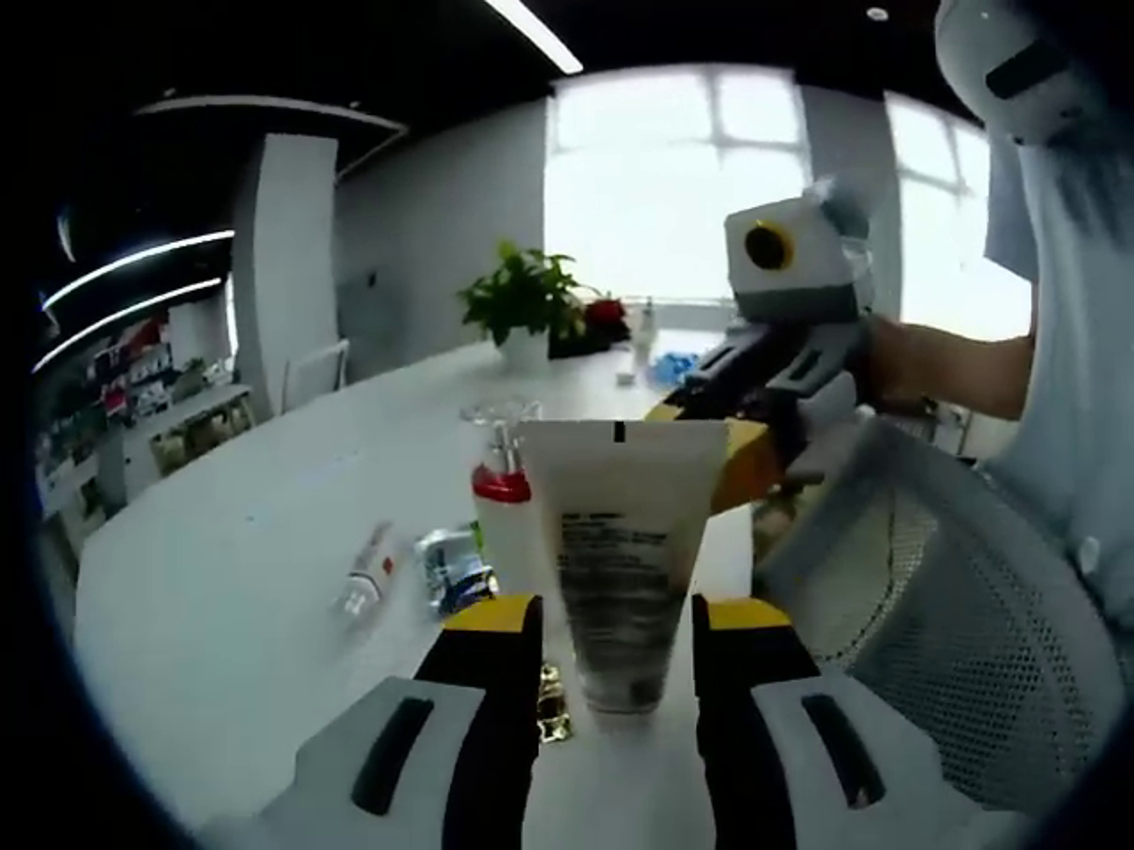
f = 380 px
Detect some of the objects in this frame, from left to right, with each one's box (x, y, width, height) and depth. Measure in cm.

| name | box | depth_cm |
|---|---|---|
| green potted plant | [459, 241, 124, 131] | 94.7 |
| clear bottle | [462, 400, 103, 236] | 19.8 |
| gold foil packet | [537, 662, 35, 82] | 17.6 |
| red flower | [585, 298, 40, 26] | 143.0 |
| clear bottle | [631, 299, 26, 75] | 116.1 |
| blue plastic object | [650, 352, 50, 36] | 83.1 |

